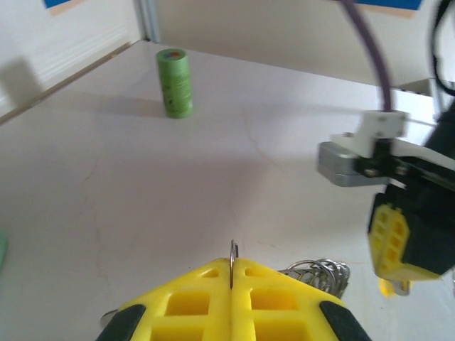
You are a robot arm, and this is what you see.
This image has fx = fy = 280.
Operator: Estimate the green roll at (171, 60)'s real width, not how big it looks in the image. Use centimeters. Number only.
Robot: 5
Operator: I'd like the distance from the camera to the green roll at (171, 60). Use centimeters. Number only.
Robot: 43
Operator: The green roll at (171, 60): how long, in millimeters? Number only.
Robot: 113
